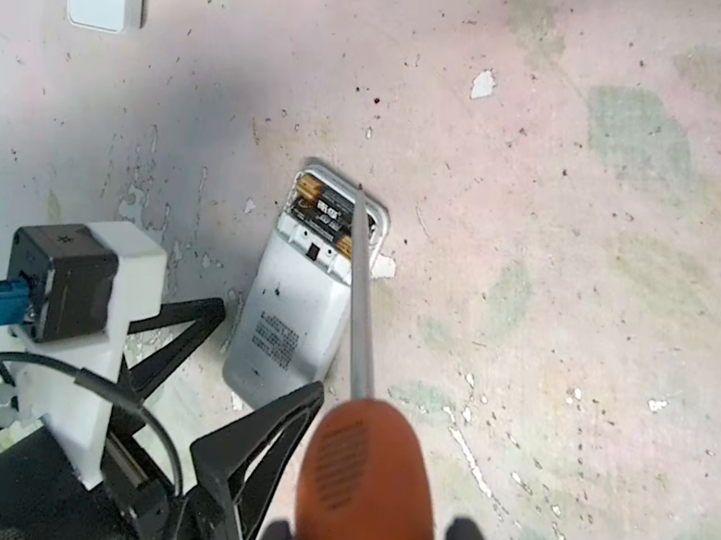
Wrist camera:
Please report the distance between the lens and the surface at <15, 151>. (Unit: inches) Round it.
The surface at <15, 151> sits about 18 in away.
Please estimate how far the surface at <231, 157> lies from the surface at <157, 52>. (Unit: inches) Round it.
About 3 in apart.
At what distance from the camera does the surface at <203, 410> appear, in inches? Round it.
Maybe 16 in.
Camera distance of the surface at <46, 397>, in inches? Round it.
10 in, roughly.
Report the depth value at the surface at <162, 180>. (Unit: inches) Round it.
Close to 15 in.
How far apart, point to point, are the surface at <15, 151> and the surface at <204, 405>, in inches? Round it.
I'd say 9 in.
